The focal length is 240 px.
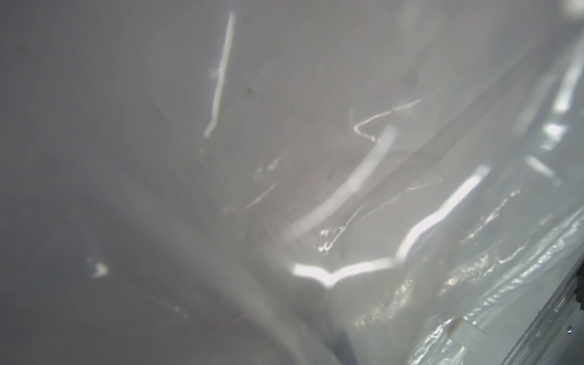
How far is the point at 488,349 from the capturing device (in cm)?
16.7

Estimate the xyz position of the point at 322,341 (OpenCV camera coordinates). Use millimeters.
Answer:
(14, 65, 100)

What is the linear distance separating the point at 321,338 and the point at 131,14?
0.114 metres

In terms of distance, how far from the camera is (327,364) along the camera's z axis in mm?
69

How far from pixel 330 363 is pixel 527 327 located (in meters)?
0.242

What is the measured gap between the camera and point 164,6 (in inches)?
2.10

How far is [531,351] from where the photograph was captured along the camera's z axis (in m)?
0.207

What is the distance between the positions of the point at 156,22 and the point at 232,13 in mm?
15

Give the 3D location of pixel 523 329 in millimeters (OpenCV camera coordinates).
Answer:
(205, 122, 186)

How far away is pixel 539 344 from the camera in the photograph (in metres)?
0.210

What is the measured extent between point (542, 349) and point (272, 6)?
37.1 cm

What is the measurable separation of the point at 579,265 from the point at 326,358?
0.301 metres

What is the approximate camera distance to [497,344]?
171 mm

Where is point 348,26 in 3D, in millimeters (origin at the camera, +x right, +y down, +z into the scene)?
(15, -38, 63)

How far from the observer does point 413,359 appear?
0.138m

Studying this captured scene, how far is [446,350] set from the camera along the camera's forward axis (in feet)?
0.481

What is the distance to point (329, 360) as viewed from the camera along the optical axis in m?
0.071

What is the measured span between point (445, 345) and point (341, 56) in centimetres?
17.8
